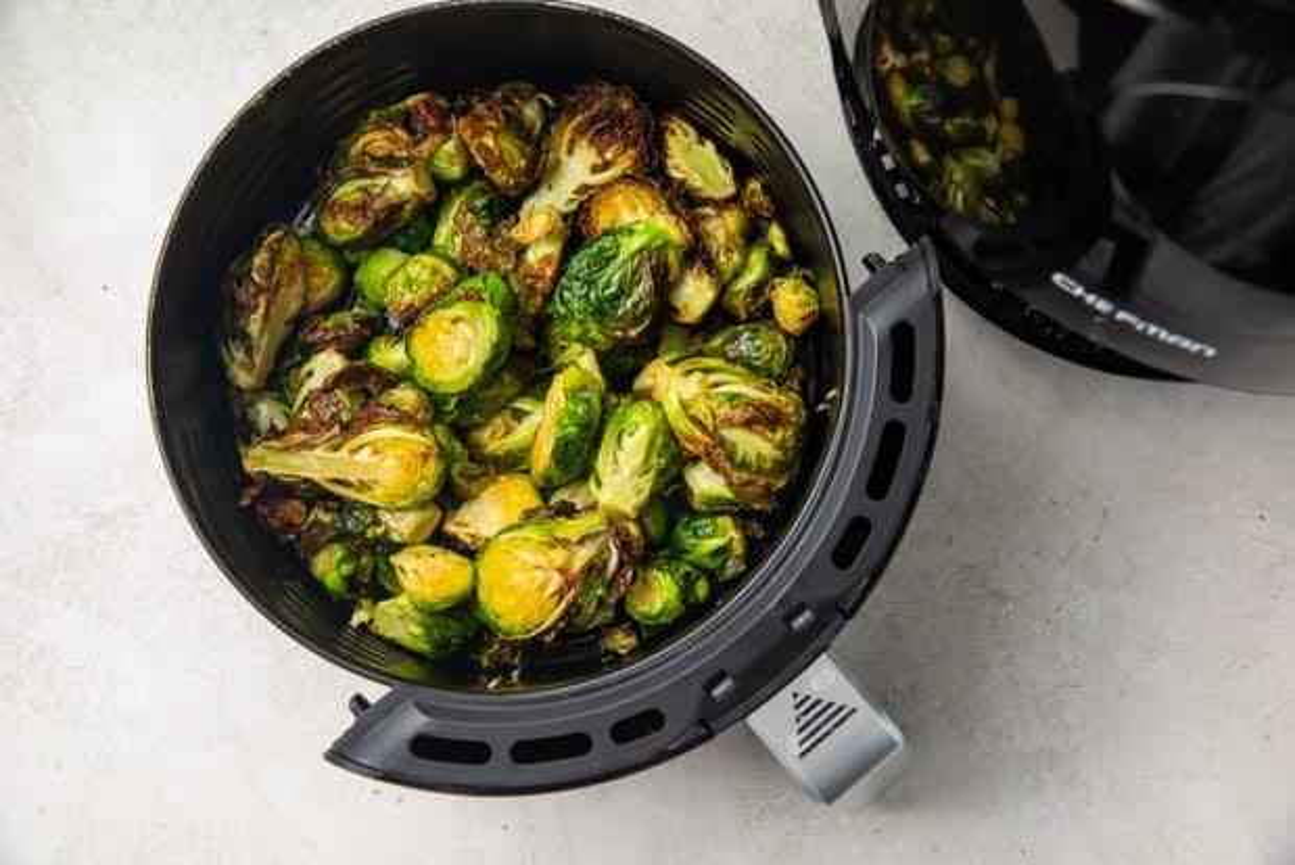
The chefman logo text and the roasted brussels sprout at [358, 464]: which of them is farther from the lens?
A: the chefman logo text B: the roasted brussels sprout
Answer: B
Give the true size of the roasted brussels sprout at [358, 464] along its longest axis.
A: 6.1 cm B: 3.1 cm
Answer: A
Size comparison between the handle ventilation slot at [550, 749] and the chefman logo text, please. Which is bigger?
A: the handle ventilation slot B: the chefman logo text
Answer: B
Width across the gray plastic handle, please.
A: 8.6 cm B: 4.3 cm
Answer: B
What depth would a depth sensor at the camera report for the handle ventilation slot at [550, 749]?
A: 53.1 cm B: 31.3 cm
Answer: A
